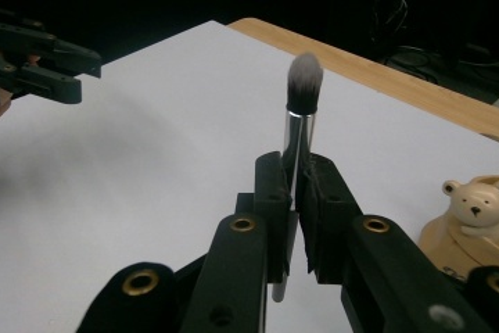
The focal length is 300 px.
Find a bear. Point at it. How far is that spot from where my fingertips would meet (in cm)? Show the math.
Where the fingertips would meet: pixel (289, 183), depth ≈ 11.2 cm
Bear: pixel (478, 199), depth ≈ 16.9 cm
Ahead = object depth − fingertip depth = 16.9 − 11.2 = 5.7 cm
Right of the fingertips ≈ 11.2 cm
Down from the fingertips ≈ 1.2 cm
Total distance = √(ahead² + right² + down²) = √(5.7² + 11.2² + 1.2²) = 12.6 cm
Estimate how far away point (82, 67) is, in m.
0.28
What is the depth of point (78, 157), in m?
0.37
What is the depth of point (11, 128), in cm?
41.5
